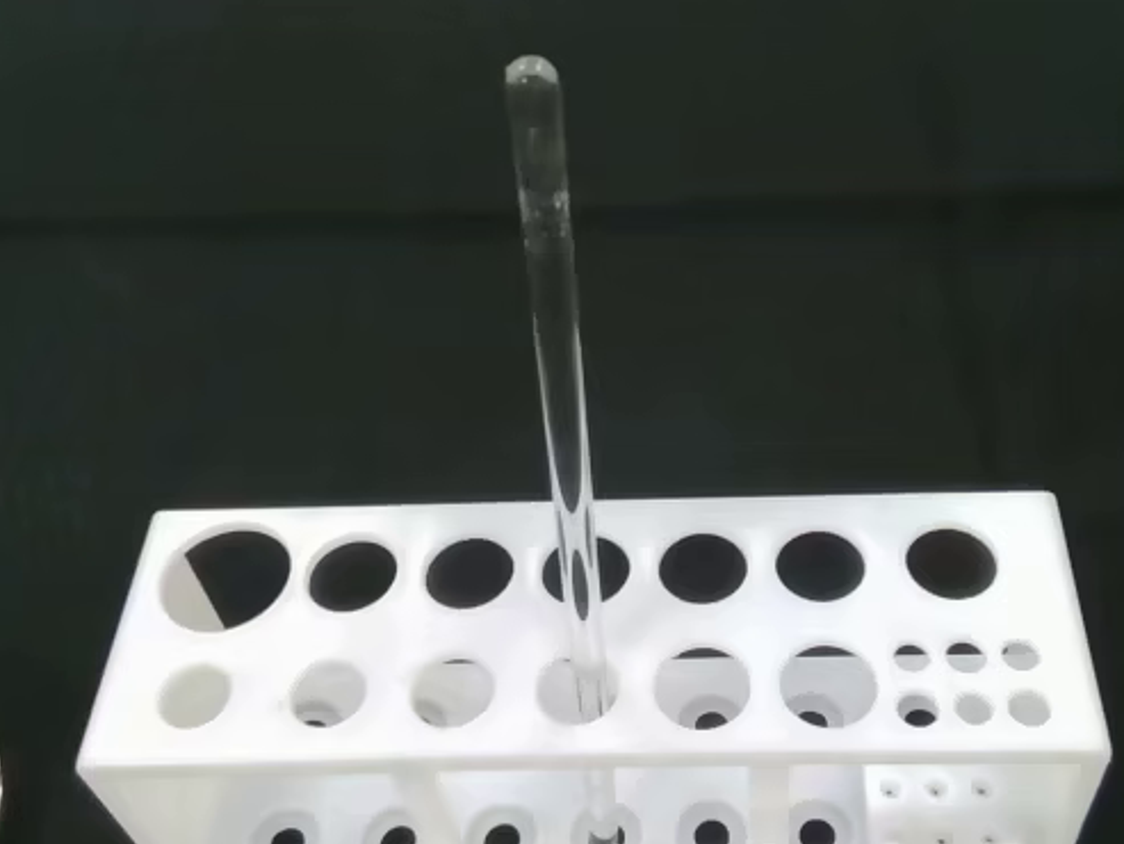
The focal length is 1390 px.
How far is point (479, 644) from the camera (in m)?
0.325
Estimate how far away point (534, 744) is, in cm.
30.7
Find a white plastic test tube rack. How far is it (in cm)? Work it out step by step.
Position in the image: (906, 623)
Endpoints: (92, 710), (1102, 710)
Apparent span = 1102 - 92 = 1010 px
Real span ≈ 22.6 cm
Distance from the camera = focal length × real span / apparent span = 1390 × 22.6 / 1010 = 31.1 cm
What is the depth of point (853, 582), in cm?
34.6
